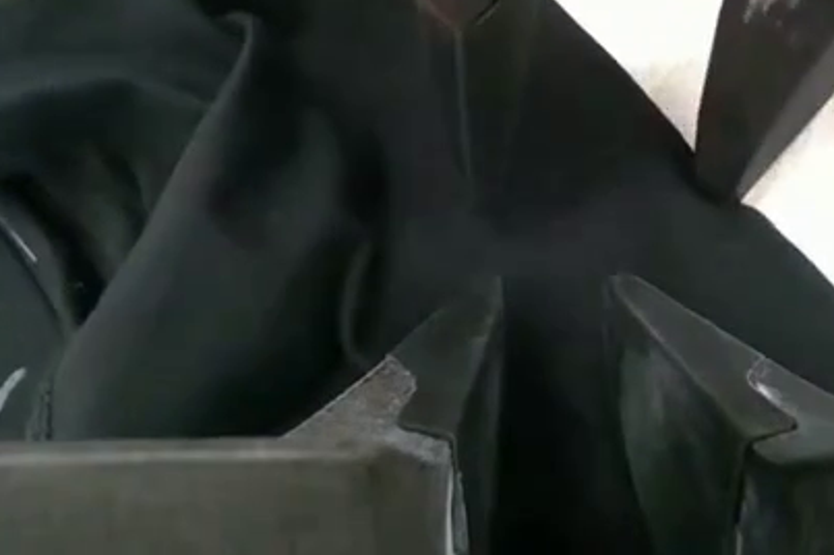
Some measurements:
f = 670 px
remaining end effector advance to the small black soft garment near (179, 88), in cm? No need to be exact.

4 centimetres

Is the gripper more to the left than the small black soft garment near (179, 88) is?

nope

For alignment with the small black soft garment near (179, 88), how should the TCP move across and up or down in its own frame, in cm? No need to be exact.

left by 8 centimetres and up by 3 centimetres

